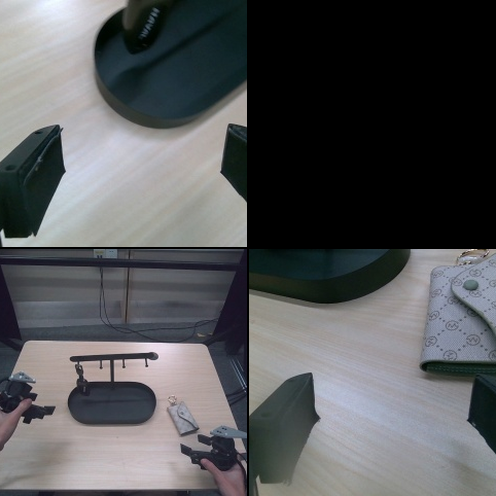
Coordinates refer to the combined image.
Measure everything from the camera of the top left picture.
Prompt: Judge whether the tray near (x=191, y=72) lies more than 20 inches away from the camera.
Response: no

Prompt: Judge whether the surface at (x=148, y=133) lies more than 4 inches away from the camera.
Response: yes

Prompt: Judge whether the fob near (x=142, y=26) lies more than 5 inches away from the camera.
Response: yes

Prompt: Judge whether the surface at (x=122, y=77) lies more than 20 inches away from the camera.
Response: no

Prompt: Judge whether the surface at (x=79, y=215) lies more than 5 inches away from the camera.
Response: yes

